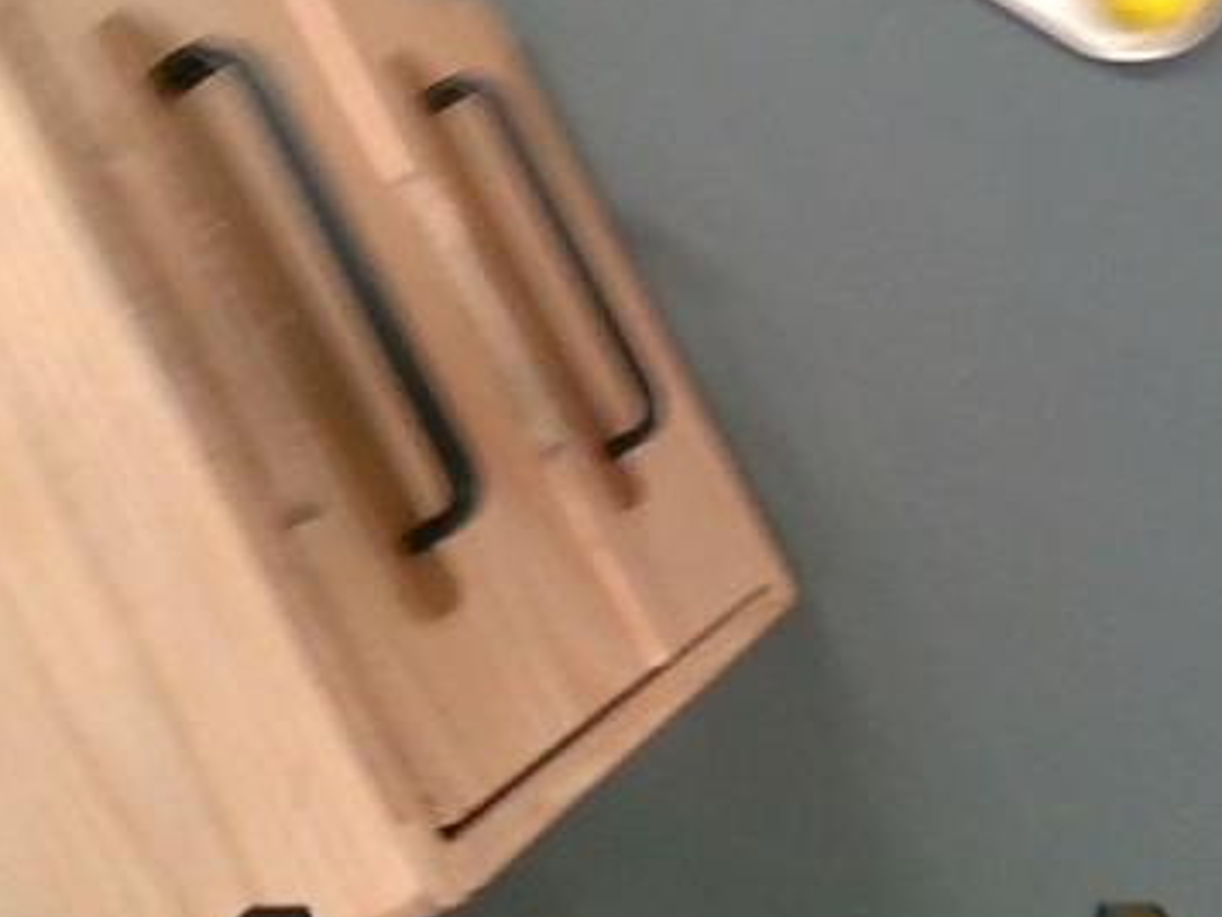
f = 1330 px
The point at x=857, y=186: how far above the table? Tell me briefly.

The point at x=857, y=186 is 0.0 centimeters above the table.

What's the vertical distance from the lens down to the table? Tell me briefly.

The camera is 61.7 centimeters above the table.

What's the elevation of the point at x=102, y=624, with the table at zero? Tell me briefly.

Measured up from the table, the point at x=102, y=624 is at 33.5 centimeters.

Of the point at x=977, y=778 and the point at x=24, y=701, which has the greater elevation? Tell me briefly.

The one that's higher is the point at x=24, y=701.

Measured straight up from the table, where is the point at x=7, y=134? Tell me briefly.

Relative to the table, the height of the point at x=7, y=134 is 33.6 centimeters.

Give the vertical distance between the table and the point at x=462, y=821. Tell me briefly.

Measured up from the table, the point at x=462, y=821 is at 30.7 centimeters.

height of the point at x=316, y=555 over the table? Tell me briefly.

Relative to the table, the height of the point at x=316, y=555 is 30.9 centimeters.

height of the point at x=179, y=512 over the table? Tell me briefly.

Measured up from the table, the point at x=179, y=512 is at 33.4 centimeters.

